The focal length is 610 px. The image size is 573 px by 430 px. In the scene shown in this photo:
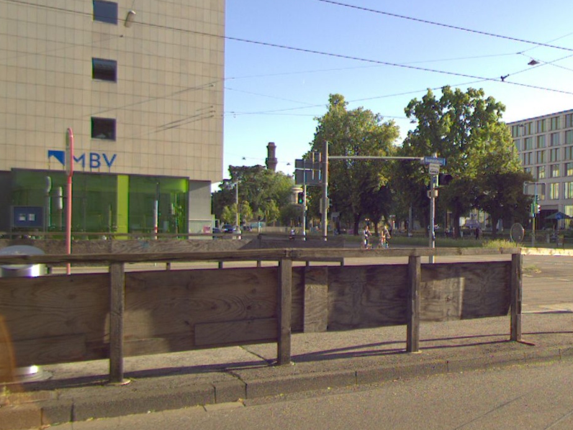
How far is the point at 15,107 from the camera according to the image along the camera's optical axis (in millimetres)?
37279

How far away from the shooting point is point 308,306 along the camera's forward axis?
599cm

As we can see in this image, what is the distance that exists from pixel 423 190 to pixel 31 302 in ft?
225

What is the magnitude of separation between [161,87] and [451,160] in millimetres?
31111

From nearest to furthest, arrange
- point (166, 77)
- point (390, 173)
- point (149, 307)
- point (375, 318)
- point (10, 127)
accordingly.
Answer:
point (149, 307)
point (375, 318)
point (10, 127)
point (166, 77)
point (390, 173)

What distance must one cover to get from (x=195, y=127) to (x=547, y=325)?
1364 inches

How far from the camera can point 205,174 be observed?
4049 centimetres

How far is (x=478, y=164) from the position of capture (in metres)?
55.9

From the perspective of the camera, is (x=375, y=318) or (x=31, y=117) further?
(x=31, y=117)

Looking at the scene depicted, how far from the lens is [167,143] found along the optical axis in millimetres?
39788

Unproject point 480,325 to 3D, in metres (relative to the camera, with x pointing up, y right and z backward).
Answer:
(-1.39, 2.52, -7.68)

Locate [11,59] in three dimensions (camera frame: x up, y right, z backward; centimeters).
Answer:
(812, -1460, -3723)

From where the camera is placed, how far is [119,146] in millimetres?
38919

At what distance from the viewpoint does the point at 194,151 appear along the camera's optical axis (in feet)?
132

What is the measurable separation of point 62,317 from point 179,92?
35933 millimetres

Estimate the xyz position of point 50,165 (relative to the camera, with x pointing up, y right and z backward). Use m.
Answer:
(2.67, -12.90, -37.86)

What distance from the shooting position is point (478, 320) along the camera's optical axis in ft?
27.0

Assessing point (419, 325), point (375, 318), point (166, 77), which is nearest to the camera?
point (375, 318)

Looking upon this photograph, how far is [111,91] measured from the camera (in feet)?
127

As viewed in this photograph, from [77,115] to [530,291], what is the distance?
1245 inches

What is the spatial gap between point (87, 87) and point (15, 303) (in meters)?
35.2

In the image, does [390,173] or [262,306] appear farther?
[390,173]

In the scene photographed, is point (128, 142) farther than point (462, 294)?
Yes
